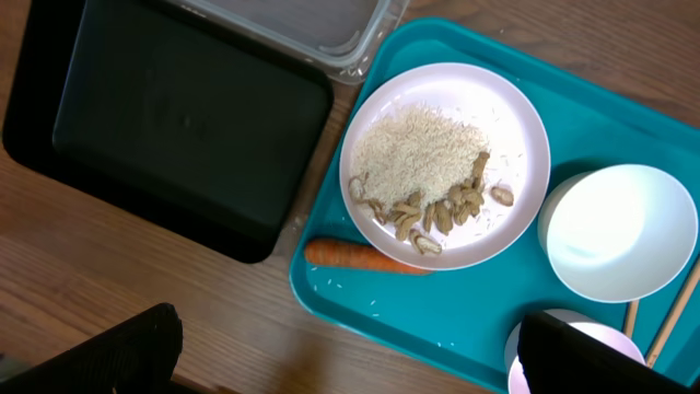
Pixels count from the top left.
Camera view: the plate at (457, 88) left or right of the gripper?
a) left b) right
b
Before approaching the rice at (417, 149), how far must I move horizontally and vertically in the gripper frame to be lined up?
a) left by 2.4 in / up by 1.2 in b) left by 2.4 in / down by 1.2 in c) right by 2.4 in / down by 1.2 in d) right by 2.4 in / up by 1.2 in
c
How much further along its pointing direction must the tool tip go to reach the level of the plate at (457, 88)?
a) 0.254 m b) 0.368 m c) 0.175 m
a
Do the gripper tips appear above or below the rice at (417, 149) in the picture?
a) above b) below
b
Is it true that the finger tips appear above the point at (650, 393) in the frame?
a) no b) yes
b
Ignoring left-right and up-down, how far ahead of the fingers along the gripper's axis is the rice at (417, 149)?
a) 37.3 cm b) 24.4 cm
b
